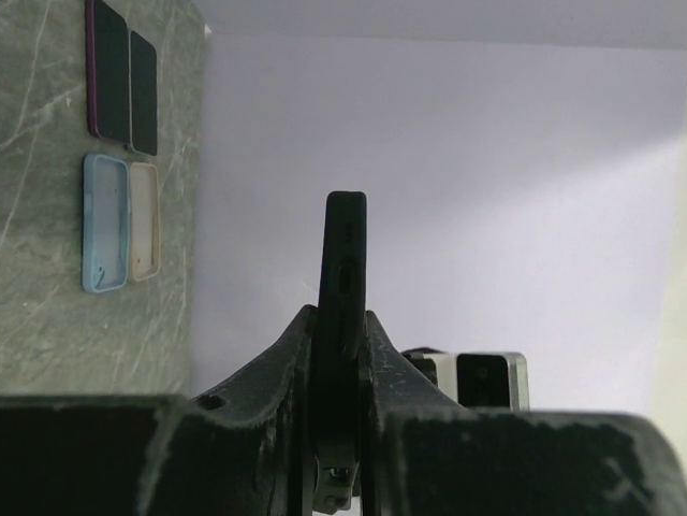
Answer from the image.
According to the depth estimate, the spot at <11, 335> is 41.5 centimeters from the camera.
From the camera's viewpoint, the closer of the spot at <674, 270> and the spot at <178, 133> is the spot at <178, 133>.
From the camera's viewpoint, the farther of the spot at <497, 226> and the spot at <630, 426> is the spot at <497, 226>.
